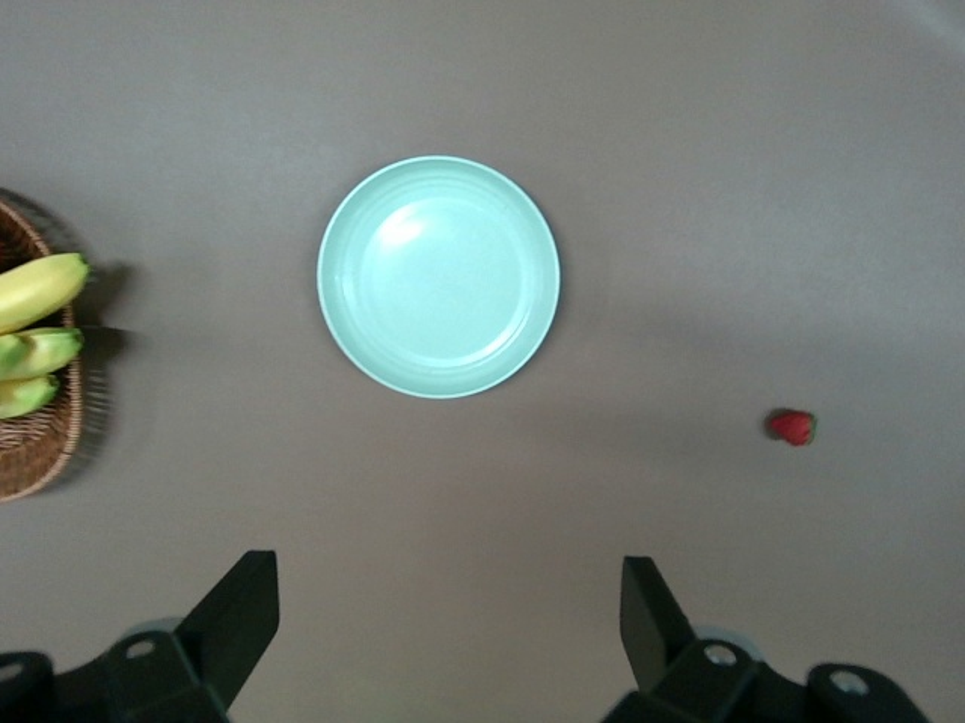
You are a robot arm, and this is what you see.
Operator: Compared with panning right, does panning the camera left carry more or less chance of the red strawberry at 795,428 blocking the middle of the view?
Robot: Less
Operator: Turned upside down, would this picture show the red strawberry at 795,428 on the gripper's left?
Robot: Yes
